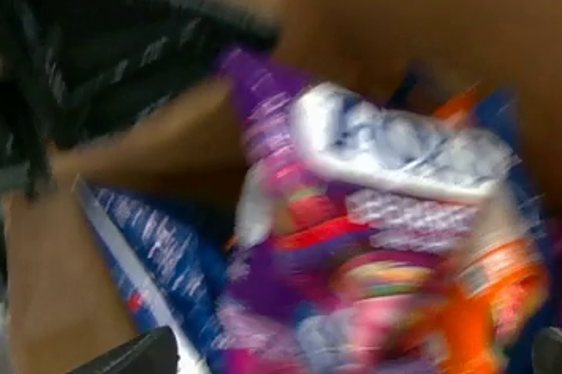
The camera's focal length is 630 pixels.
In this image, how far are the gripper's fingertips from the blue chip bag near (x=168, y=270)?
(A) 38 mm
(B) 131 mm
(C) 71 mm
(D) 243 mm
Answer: (B) 131 mm
